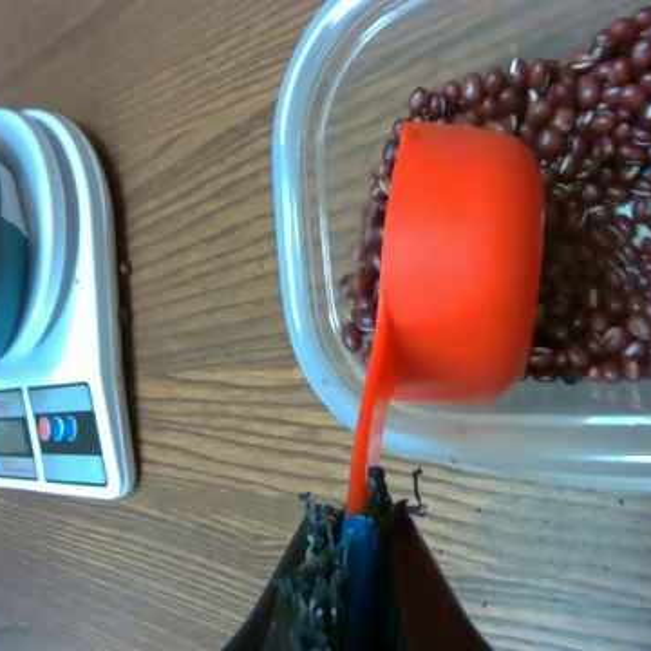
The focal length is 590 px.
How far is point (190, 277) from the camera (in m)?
0.285
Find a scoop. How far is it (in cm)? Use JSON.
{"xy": [465, 198], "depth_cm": 11.3}
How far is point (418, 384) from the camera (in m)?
0.118
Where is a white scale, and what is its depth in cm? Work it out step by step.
Pixel: (47, 396)
Edge pixels: (24, 110), (57, 492)
Apparent size = √((57 − 24)² + (492 − 110)²) = 383 px
Physical size ≈ 21.0 cm
Depth = focal length × physical size / apparent size = 590 × 21.0 / 383 = 32.3 cm
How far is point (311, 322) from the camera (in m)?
0.145
